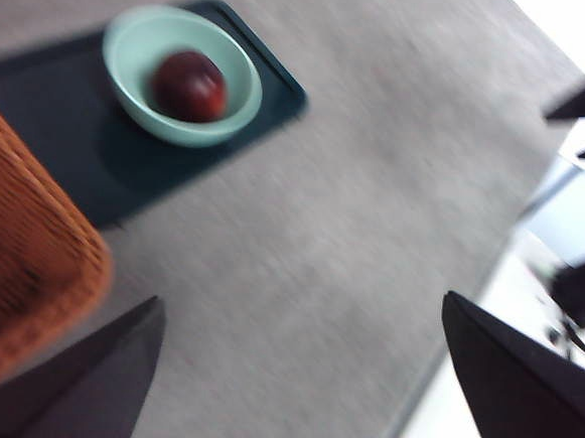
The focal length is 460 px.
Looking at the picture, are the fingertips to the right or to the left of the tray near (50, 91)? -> right
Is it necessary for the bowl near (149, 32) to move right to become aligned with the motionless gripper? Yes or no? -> yes
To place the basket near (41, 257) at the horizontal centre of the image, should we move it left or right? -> right
